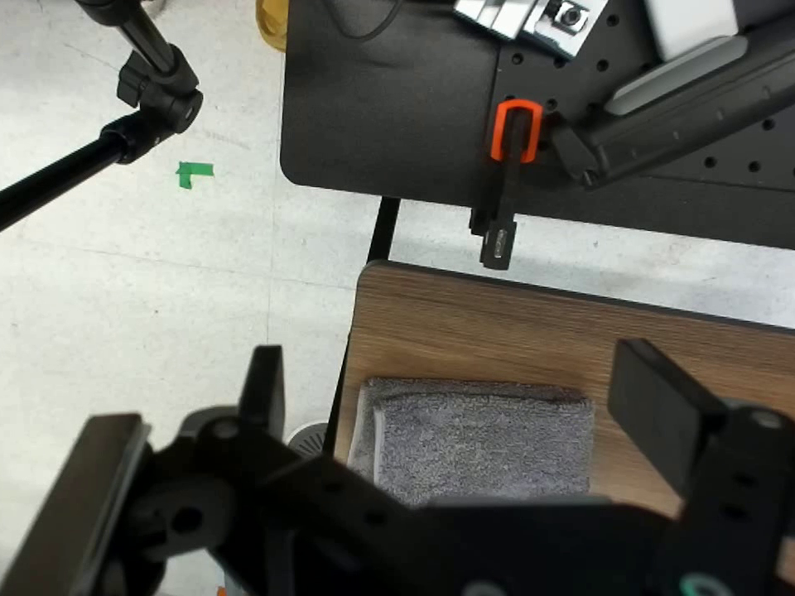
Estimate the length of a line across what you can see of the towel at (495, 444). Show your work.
Physical size ≈ 18.4 cm
Edges: (352, 439), (592, 448)
Size in the image = √((592 - 352)² + (448 - 439)²) = 240 px
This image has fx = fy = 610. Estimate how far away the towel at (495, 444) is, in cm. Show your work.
Depth = focal length · physical size / size in the image = 610 · 18.4 / 240 = 46.8 cm
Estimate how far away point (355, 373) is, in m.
0.502
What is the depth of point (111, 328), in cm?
141.0
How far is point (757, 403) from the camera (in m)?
0.450
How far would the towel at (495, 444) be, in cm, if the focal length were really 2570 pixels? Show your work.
Depth = focal length · physical size / size in the image = 2570 · 18.4 / 240 = 197.0 cm
